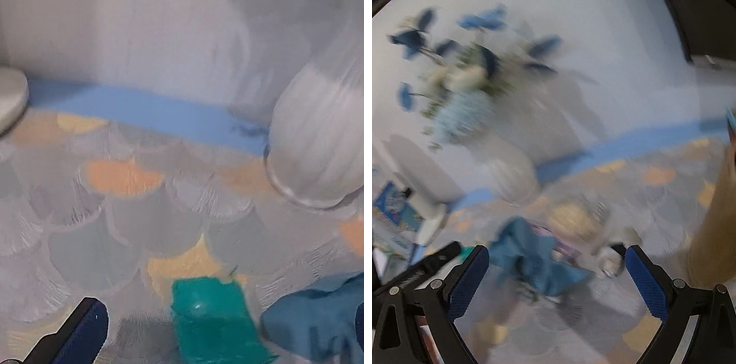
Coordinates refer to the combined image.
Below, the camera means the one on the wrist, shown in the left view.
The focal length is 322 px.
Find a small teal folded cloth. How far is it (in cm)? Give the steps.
Pixel: (220, 335)
Edge pixels: (174, 332), (254, 325)
Apparent size = sqrt((254 - 174)^2 + (332 - 325)^2) = 80 px
True size: about 3.7 cm
Distance = focal length * true size / apparent size = 322 * 3.7 / 80 = 14.9 cm
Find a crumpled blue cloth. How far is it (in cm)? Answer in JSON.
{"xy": [331, 311], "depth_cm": 16.9}
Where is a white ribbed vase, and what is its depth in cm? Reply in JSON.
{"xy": [331, 135], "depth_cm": 19.1}
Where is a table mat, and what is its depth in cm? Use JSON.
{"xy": [108, 229], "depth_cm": 18.5}
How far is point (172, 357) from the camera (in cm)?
14.6
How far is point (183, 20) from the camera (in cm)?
25.0
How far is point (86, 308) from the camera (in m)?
0.095
